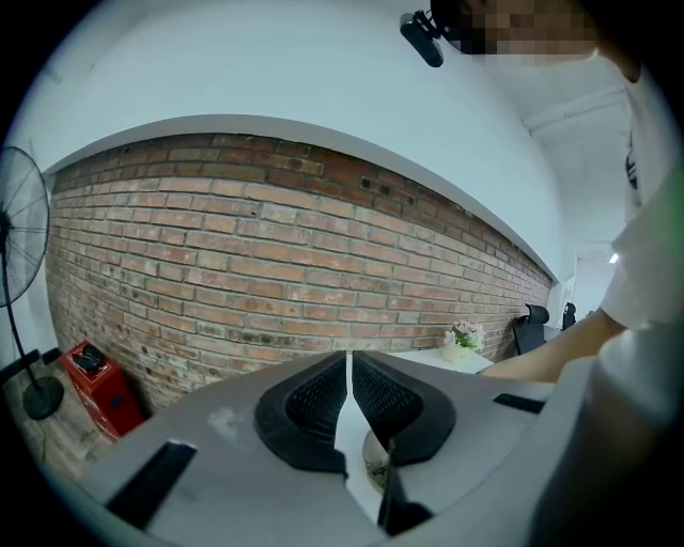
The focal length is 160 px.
Give me the depth of the spot at pixel <238, 204>. Reply in plain English. -> Its depth is about 42.2 centimeters.
Give me the depth of the spot at pixel <291, 142>. Reply in plain English. -> Its depth is about 43.3 centimeters.
Give me the depth of the spot at pixel <300, 385>. Reply in plain English. -> Its depth is about 6.5 centimeters.
Give me the depth of the spot at pixel <386, 126>. Reply in plain English. -> Its depth is about 37.0 centimeters.
